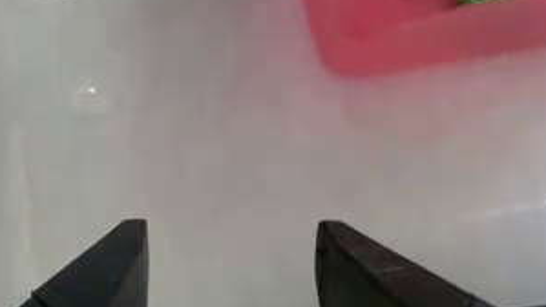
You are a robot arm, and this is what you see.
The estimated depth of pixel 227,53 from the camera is thirty centimetres.
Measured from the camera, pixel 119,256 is nine centimetres away.
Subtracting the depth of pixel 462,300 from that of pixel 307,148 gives twenty-one centimetres.
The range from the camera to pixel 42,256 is twenty-five centimetres.
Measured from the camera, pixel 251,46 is thirty centimetres away.
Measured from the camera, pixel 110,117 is twenty-eight centimetres away.
